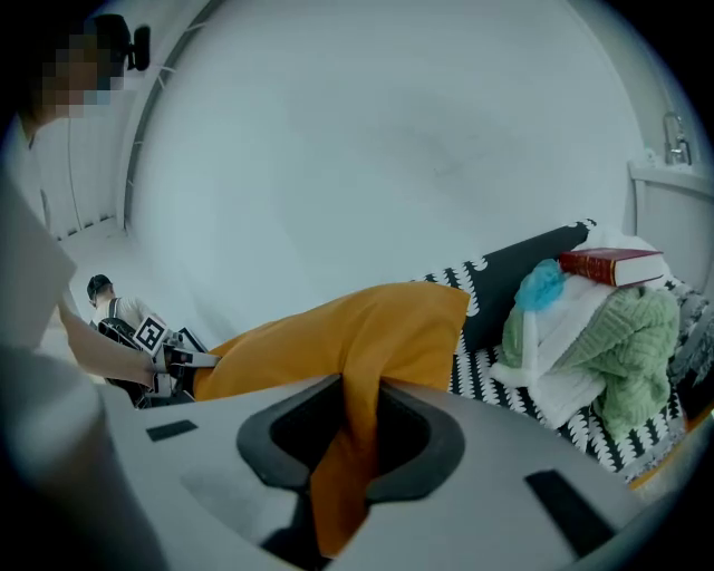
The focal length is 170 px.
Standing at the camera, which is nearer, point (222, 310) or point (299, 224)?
point (299, 224)

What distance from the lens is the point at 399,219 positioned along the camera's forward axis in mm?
504

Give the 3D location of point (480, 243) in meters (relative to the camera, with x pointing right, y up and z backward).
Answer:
(0.393, 0.140, -0.464)

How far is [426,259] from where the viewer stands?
0.538 m

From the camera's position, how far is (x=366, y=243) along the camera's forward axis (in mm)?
569

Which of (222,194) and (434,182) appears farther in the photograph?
(222,194)

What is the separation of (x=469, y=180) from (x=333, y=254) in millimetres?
512

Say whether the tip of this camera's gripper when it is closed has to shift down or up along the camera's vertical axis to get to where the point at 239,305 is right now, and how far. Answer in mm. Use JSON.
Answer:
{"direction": "down", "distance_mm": 57}

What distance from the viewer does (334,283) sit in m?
0.676

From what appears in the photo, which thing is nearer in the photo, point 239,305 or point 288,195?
point 288,195

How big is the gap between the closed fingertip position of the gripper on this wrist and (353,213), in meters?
0.519

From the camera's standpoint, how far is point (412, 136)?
1.249 feet

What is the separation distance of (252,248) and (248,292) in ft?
0.942

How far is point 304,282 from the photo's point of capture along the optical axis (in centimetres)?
71.3

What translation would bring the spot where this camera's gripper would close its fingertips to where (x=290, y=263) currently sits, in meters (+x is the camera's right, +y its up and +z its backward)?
(-0.275, 0.153, -0.580)

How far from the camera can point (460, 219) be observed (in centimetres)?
45.3

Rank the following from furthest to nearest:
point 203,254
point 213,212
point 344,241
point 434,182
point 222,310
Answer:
point 222,310
point 203,254
point 213,212
point 344,241
point 434,182

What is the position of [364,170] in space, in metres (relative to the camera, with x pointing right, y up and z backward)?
(0.021, 0.361, -0.460)

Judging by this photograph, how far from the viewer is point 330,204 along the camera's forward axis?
536mm

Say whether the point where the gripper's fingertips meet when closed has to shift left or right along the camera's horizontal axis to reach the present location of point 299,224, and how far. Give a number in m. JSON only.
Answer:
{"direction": "left", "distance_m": 0.210}

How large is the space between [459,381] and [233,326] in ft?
4.546

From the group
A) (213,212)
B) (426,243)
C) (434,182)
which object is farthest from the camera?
(213,212)

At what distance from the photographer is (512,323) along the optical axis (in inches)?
14.22

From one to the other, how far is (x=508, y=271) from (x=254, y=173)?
3.130 feet

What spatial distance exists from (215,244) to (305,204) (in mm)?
634

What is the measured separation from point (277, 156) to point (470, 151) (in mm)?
635

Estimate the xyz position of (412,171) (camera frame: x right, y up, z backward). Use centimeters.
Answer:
(16.1, 34.2, -42.9)
